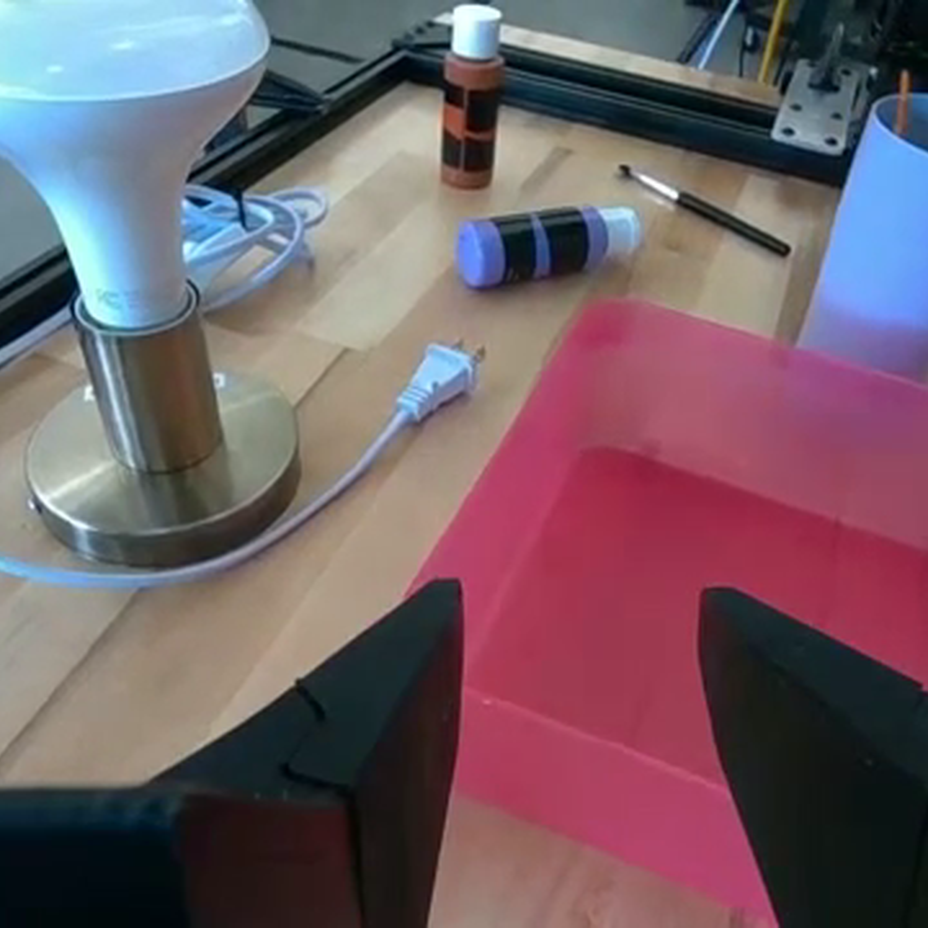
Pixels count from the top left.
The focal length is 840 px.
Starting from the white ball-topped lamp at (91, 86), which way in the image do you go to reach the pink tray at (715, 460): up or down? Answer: down
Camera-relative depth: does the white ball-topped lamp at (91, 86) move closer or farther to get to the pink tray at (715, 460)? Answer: farther
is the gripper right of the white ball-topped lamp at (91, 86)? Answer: yes
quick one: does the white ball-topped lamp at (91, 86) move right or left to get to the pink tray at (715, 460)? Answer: right
